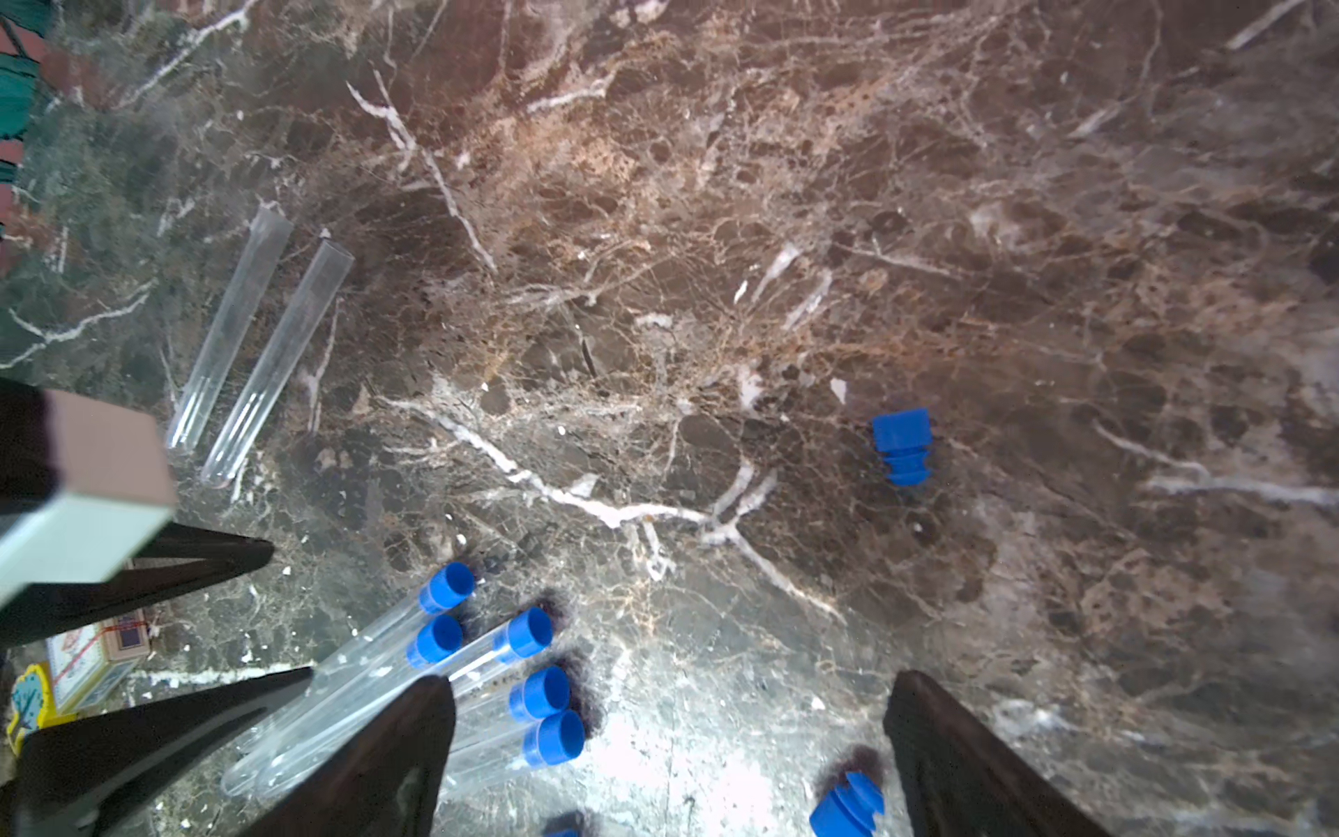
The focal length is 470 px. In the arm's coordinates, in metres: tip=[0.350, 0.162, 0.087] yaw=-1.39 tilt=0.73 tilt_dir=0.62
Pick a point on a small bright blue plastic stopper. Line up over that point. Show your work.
Small bright blue plastic stopper: pixel (439, 637)
Where the gripper would land: (742, 625)
Offset right in the picture ≈ -0.125 m
Offset up in the picture ≈ -0.012 m
Picture right, in the arm's axes = (cos(yaw), sin(yaw)) = (cos(-1.39), sin(-1.39)) = (0.180, -0.984)
Picture up, in the arm's axes = (-sin(yaw), cos(yaw)) = (0.984, 0.180)
Move = offset right × picture right + offset up × picture up = -0.125 × (0.180, -0.984) + (-0.012) × (0.984, 0.180) = (-0.034, 0.121) m
New position = tip + move = (0.350, 0.162) + (-0.034, 0.121) = (0.316, 0.283) m
Distance to move = √((-0.034)² + 0.121²) = 0.126 m
Already lined up (within 0.02 m)? 0.126 ≥ 0.02, so no
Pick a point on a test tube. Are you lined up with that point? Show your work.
Test tube: pixel (332, 263)
Where the gripper would land: (742, 625)
Offset right in the picture ≈ -0.222 m
Offset up in the picture ≈ 0.164 m
Picture right, in the arm's axes = (cos(yaw), sin(yaw)) = (cos(-1.39), sin(-1.39)) = (0.180, -0.984)
Picture up, in the arm's axes = (-sin(yaw), cos(yaw)) = (0.984, 0.180)
Move = offset right × picture right + offset up × picture up = -0.222 × (0.180, -0.984) + 0.164 × (0.984, 0.180) = (0.121, 0.248) m
New position = tip + move = (0.350, 0.162) + (0.121, 0.248) = (0.471, 0.410) m
Distance to move = √(0.121² + 0.248²) = 0.276 m
Lined up (within 0.02 m)? 0.276 ≥ 0.02, so no
